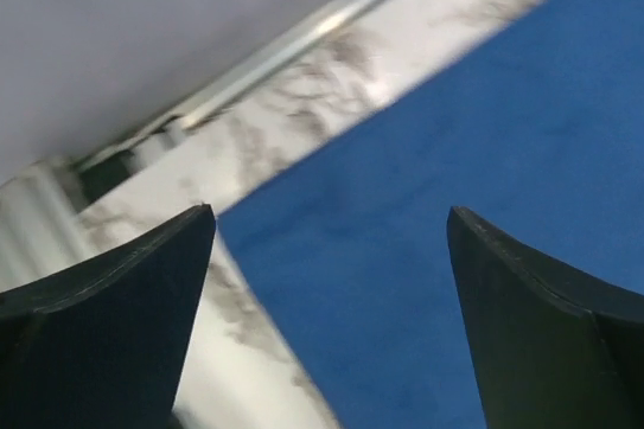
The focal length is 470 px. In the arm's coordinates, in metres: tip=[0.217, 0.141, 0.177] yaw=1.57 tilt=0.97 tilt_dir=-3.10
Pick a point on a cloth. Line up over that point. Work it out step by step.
Cloth: pixel (576, 129)
Spot straight below the gripper: (354, 210)
Error right in the image: about 0.148 m
Error up in the image: about 0.052 m
Image right, in the arm's axes = (cos(yaw), sin(yaw)) = (cos(1.57), sin(1.57)) = (0.001, 1.000)
Image up, in the arm's axes = (-sin(yaw), cos(yaw)) = (-1.000, 0.001)
Move = error right * image right + error up * image up = 0.148 * (0.001, 1.000) + 0.052 * (-1.000, 0.001) = (-0.052, 0.148) m
Goal = tip + move = (0.217, 0.141) + (-0.052, 0.148) = (0.165, 0.289) m
Distance to move = sqrt((-0.052)^2 + 0.148^2) = 0.157 m
Already lined up (within 0.02 m)? 0.157 >= 0.02, so no
